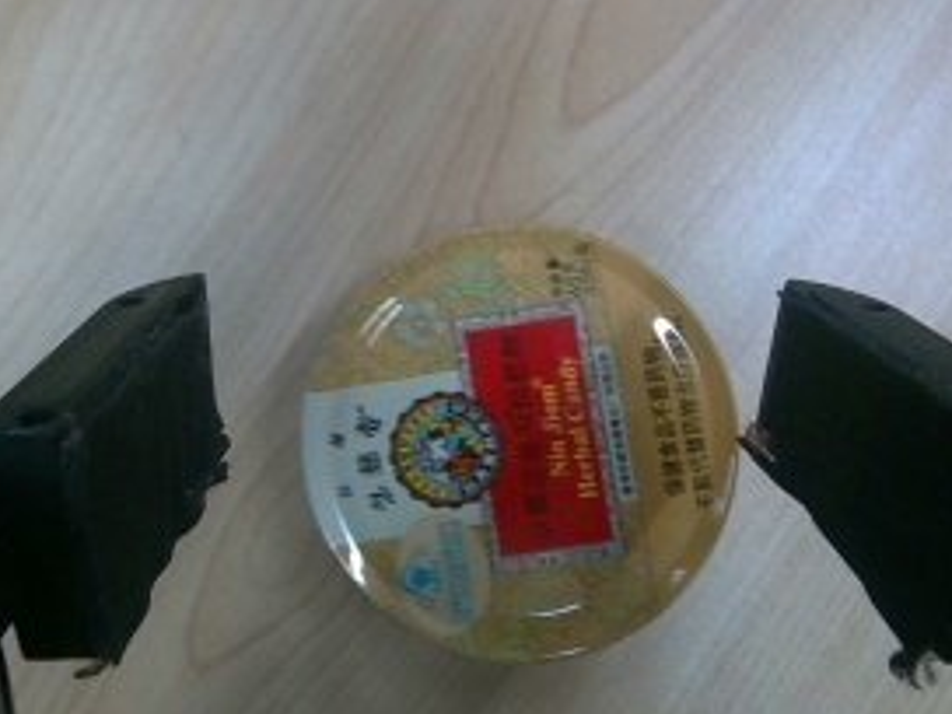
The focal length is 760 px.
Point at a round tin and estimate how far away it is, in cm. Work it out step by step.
Position in the image: (519, 449)
Edge pixels: (302, 444), (733, 444)
Apparent size = 733 - 302 = 431 px
Actual size: about 6.8 cm
Distance from the camera = focal length * actual size / apparent size = 760 * 6.8 / 431 = 12.0 cm
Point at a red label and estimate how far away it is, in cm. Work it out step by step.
Position in the image: (526, 358)
Edge pixels: (522, 324), (557, 549)
Apparent size = sqrt((557 - 522)^2 + (549 - 324)^2) = 228 px
Actual size: about 3.6 cm
Distance from the camera = focal length * actual size / apparent size = 760 * 3.6 / 228 = 12.0 cm
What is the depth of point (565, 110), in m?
0.147
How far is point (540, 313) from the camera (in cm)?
12.2
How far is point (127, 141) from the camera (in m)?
0.151
